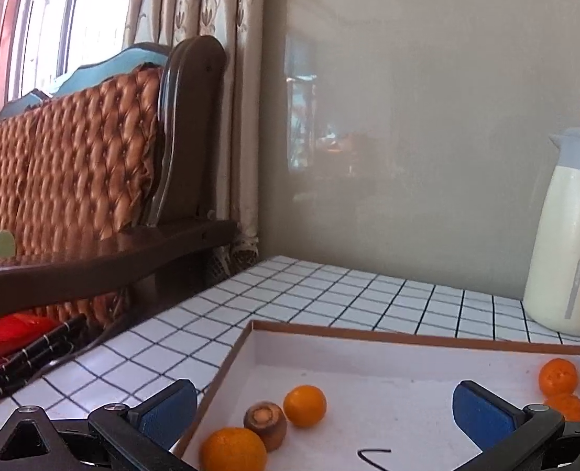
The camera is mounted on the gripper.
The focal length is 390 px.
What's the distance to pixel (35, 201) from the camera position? About 75.4 cm
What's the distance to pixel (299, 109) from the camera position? About 68.7 cm
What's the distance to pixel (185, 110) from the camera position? About 61.0 cm
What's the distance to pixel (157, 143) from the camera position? About 60.7 cm
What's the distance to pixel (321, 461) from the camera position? About 22.6 cm
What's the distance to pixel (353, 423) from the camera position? About 26.6 cm
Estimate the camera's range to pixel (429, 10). About 55.0 cm
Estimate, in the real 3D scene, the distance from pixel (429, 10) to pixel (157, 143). About 49.5 cm
